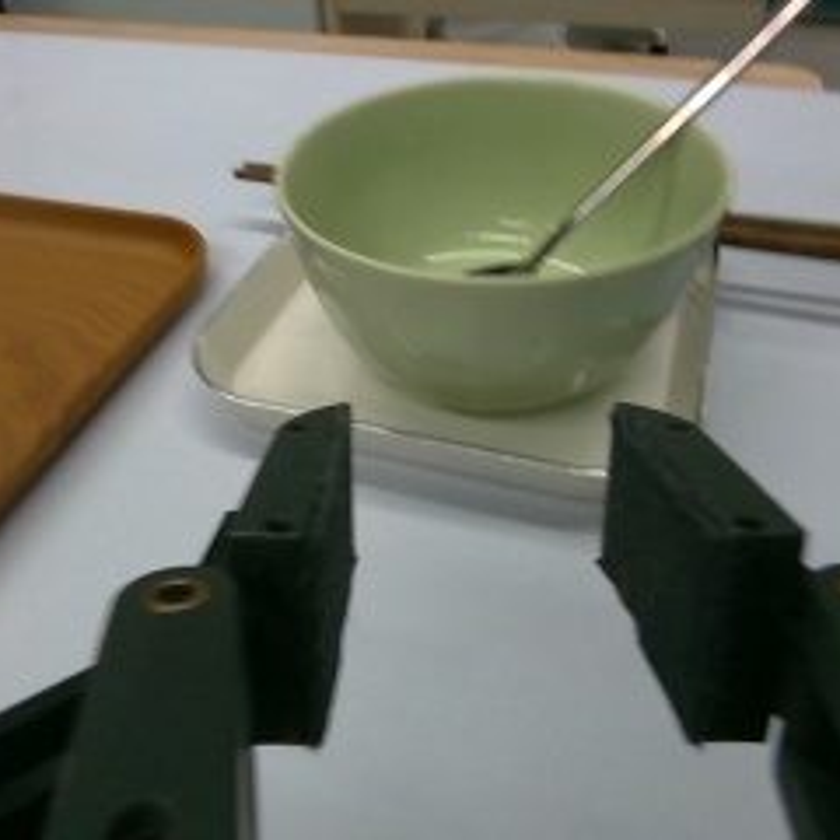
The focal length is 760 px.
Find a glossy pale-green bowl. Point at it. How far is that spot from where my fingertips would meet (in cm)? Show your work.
Where the fingertips would meet: at (478, 463), depth ≈ 11.2 cm
Glossy pale-green bowl: at (432, 180), depth ≈ 25.6 cm
Forward = object depth − fingertip depth = 25.6 − 11.2 = 14.4 cm
Right of the fingertips ≈ -0.4 cm
Down from the fingertips ≈ -8.7 cm
Straight-line distance = √(forward² + right² + down²) = √(14.4² + (-0.4)² + (-8.7)²) = 16.8 cm
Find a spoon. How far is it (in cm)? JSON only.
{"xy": [712, 89], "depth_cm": 21.5}
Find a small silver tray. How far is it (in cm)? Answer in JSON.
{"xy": [278, 362], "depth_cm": 25.0}
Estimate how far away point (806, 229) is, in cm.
25.1
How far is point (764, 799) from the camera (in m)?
0.149
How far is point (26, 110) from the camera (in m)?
0.416
